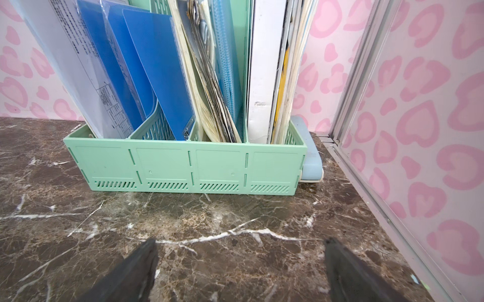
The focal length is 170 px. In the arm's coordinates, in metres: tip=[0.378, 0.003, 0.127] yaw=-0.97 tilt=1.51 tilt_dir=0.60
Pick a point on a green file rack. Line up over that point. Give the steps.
Green file rack: pixel (183, 167)
Spot straight below the gripper: below the image
Error right in the image ~ -0.083 m
Error up in the image ~ 0.146 m
Image right, in the arm's axes = (cos(yaw), sin(yaw)) = (cos(-0.97), sin(-0.97)) = (0.565, -0.825)
Image up, in the arm's axes = (-sin(yaw), cos(yaw)) = (0.825, 0.565)
Move = error right * image right + error up * image up = -0.083 * (0.565, -0.825) + 0.146 * (0.825, 0.565) = (0.074, 0.151) m
Target = tip + move = (0.378, 0.003) + (0.074, 0.151) = (0.452, 0.154) m
Distance to move = sqrt(0.074**2 + 0.151**2) = 0.168 m
Lined up before moving (within 0.02 m)? 0.168 >= 0.02, so no
